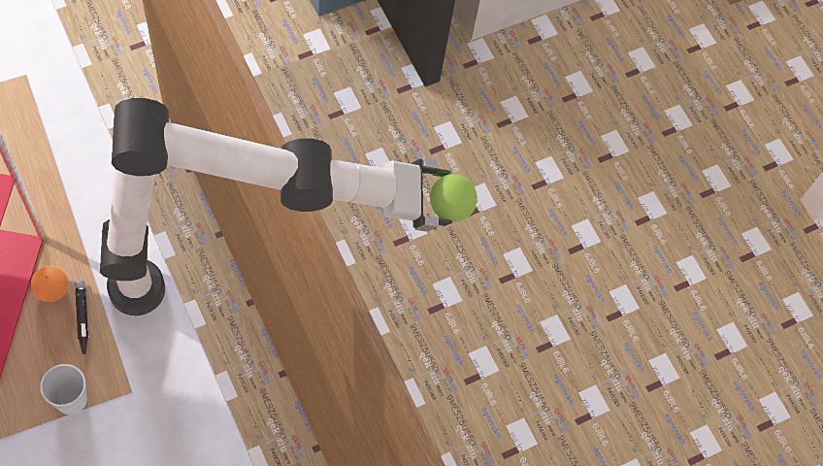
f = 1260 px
Operator: Looking at this photo, what's the depth of the cup seen at <64, 388>? No need to be exact. Say it as you would aloud.
Robot: two hundred eight centimetres
Operator: please estimate depth for the spot at <142, 314>
No need to be exact. Say it as you would aloud.
Robot: two hundred fourteen centimetres
Operator: How far off is the marker seen at <82, 316> from whoever took this picture? No need to be exact. Say it as you would aloud.
Robot: two hundred twelve centimetres
Operator: Need the farther of the spot at <187, 279> and the spot at <126, 105> from the camera.
Robot: the spot at <187, 279>
Operator: So how far away from us is the spot at <377, 304> in this picture? No need to be exact. Say it as you would aloud.
Robot: three hundred fourteen centimetres
Operator: What is the distance between the camera and the spot at <214, 423>? No need to be exact. Say it as you would aloud.
Robot: two hundred eight centimetres
Operator: What's the z-distance of the spot at <350, 155> from the camera? No need to be exact. Say it as you would aloud.
Robot: three hundred thirty-one centimetres
